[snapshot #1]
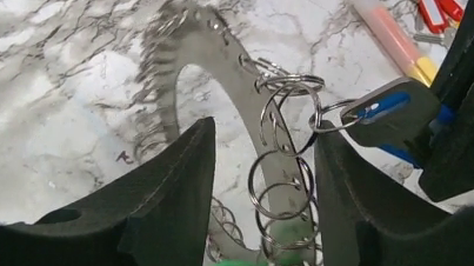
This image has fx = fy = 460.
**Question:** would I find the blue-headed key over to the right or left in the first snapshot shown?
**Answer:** right

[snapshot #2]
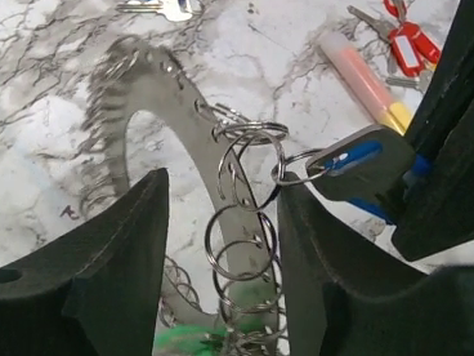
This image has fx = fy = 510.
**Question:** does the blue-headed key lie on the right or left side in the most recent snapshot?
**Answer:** right

